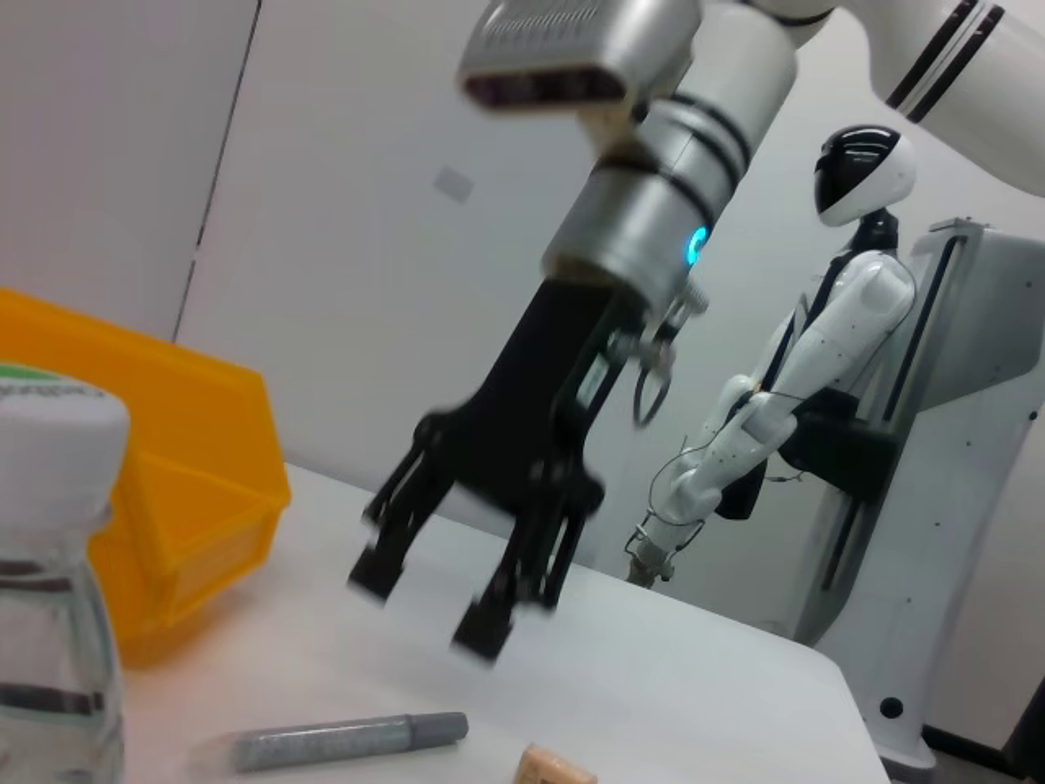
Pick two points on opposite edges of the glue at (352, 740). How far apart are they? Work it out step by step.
Real span ≈ 12.3 cm
Endpoints: (190, 759), (467, 728)
Apparent span = √((467 − 190)² + (759 − 728)²) = 279 px
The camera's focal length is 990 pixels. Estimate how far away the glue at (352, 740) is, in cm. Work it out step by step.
Depth = focal length × real span / apparent span = 990 × 12.3 / 279 = 43.6 cm
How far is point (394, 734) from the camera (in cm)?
43.0
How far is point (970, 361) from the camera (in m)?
1.839
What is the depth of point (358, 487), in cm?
83.7
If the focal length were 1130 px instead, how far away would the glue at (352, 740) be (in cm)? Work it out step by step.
Depth = focal length × real span / apparent span = 1130 × 12.3 / 279 = 49.8 cm
